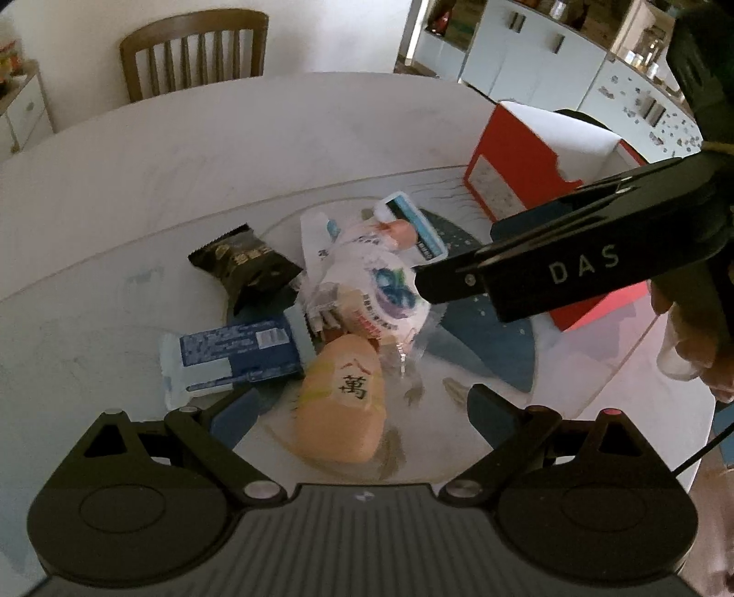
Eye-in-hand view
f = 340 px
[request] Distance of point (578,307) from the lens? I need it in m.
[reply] 0.251 m
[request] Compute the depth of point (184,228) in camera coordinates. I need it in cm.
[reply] 25.8 cm
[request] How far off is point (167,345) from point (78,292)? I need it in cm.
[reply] 11.2 cm
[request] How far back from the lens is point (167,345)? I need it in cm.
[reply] 19.4 cm
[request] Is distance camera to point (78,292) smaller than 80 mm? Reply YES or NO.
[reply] NO
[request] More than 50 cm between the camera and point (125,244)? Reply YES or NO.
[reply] NO
